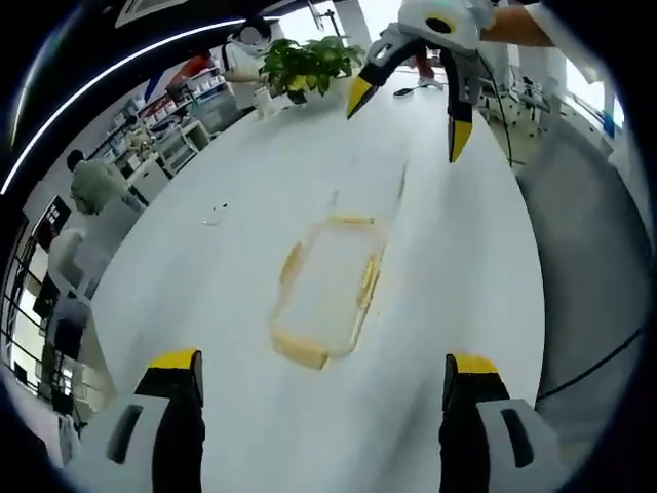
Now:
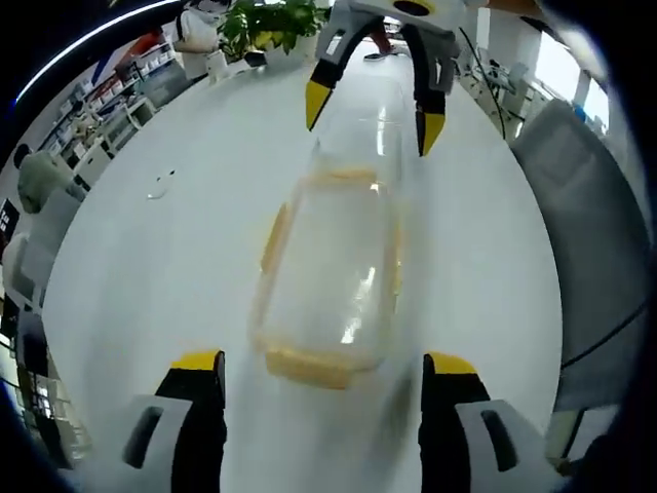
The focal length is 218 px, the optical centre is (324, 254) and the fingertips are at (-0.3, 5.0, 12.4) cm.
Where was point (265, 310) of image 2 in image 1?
[277, 316]
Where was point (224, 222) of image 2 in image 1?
[262, 249]
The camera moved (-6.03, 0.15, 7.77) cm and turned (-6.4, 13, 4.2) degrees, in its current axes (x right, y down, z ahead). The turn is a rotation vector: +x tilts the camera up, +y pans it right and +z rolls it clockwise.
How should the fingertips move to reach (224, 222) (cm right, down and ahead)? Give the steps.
Same point in image 1: (262, 249)
Lens distortion: too large to triangulate
Depth ≈ 22.5 cm
Right of the camera ≈ -11.3 cm
Down from the camera ≈ -3.6 cm
Offset = (right, down, depth) - fingertips = (-11.3, -3.6, 22.5) - (-0.3, 5.0, 12.4) = (-11.0, -8.6, 10.1) cm
Between the fingers? no
